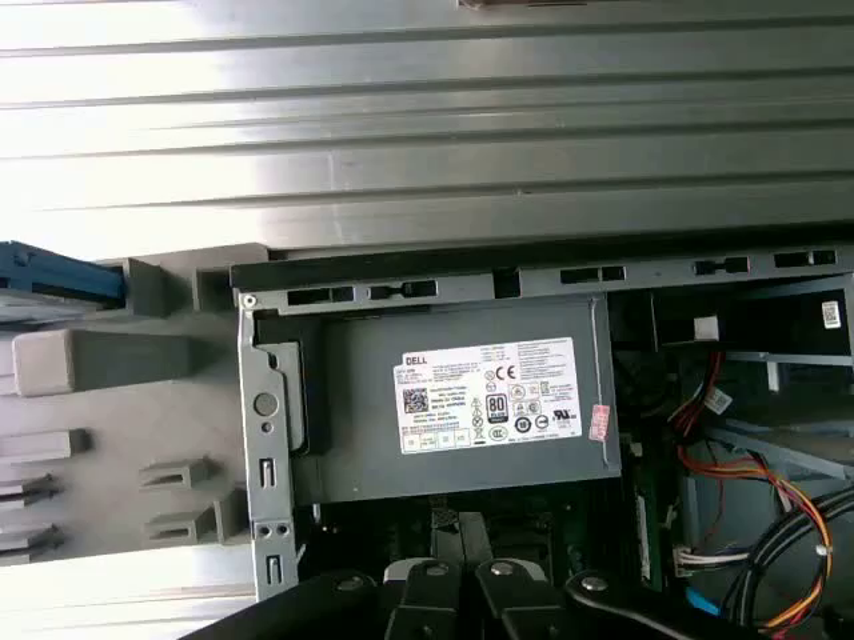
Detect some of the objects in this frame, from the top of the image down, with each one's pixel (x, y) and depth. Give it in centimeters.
gray power supply unit: [494, 395], 22.3 cm
multicolored wire bundle: [751, 467], 32.3 cm

